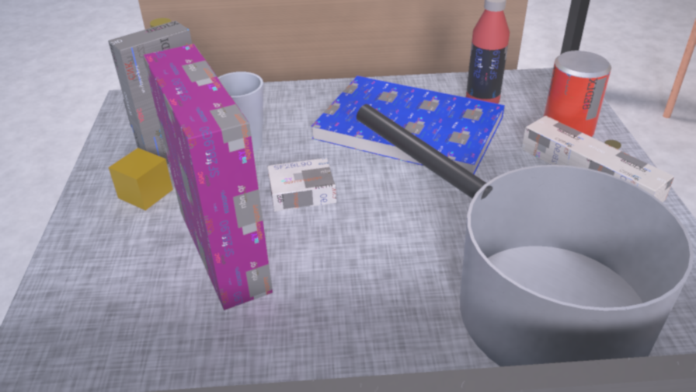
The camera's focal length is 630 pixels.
<question>How far apart are the surface at column 460, row 82 and the surface at column 607, row 142 in real space, point to point, in cm? Roughly is fine. Answer in JSON.</question>
<answer>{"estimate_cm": 26}</answer>
<question>How far apart are the pot located at column 558, row 258 and the book located at column 416, row 113 in real space, point to point, in cm? Roughly is fine. Answer in JSON.</question>
<answer>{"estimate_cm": 32}</answer>
<question>How far apart are the surface at column 558, row 294 and the box located at column 212, row 172 in real space, point to point, in cm? Roughly is fine. Answer in JSON.</question>
<answer>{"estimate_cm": 38}</answer>
<question>How far apart are the surface at column 247, row 179 and the surface at column 148, row 108 in real space, point to point, in cm? Roughly is fine. Answer in JSON.</question>
<answer>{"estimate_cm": 30}</answer>
<question>How far apart are the surface at column 293, row 180 and the surface at column 520, row 19 in real space, point to point, in cm? Roughly is fine. Answer in JSON.</question>
<answer>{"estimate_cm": 82}</answer>
<question>Is the pot located at column 558, row 258 set back farther from the camera than the book located at column 416, row 113? Answer in JSON.</question>
<answer>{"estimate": false}</answer>
